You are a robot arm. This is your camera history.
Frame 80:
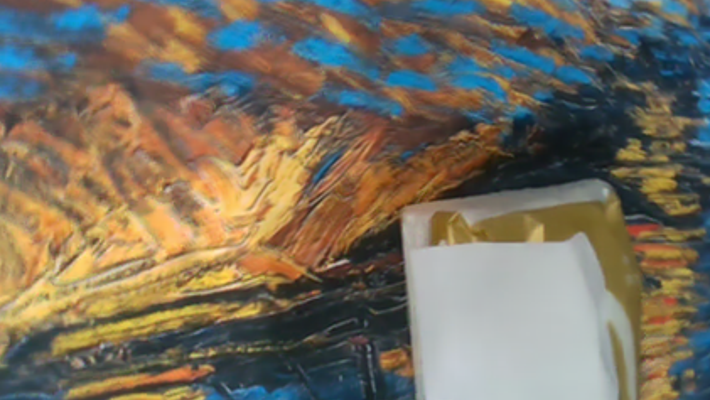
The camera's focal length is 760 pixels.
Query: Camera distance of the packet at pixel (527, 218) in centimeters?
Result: 28.1 centimetres
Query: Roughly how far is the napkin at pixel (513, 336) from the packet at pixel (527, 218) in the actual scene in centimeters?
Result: 4.5 centimetres
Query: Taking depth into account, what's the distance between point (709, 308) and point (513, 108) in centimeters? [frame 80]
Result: 17.4 centimetres
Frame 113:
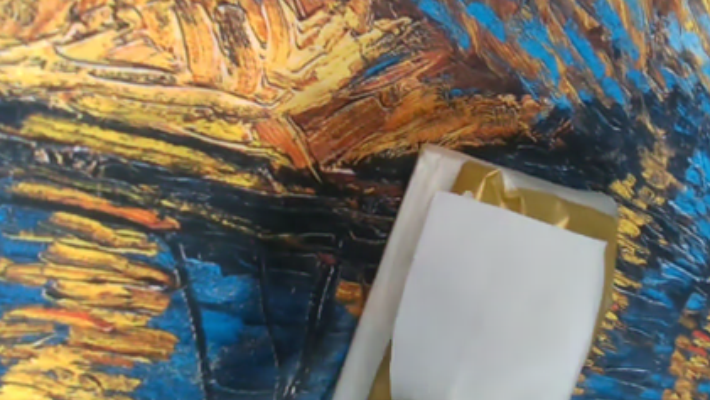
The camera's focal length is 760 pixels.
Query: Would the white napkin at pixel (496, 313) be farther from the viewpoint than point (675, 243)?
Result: No
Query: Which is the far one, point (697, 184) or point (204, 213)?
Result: Point (697, 184)
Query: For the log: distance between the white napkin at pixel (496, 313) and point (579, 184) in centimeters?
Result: 14.5 centimetres
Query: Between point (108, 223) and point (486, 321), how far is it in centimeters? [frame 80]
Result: 13.4 centimetres
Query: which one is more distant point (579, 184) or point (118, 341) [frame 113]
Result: Point (579, 184)
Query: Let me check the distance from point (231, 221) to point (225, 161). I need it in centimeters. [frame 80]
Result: 2.2 centimetres
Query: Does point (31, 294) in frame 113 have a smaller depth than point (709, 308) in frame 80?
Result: Yes
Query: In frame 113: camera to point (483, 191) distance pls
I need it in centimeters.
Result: 24.5 centimetres
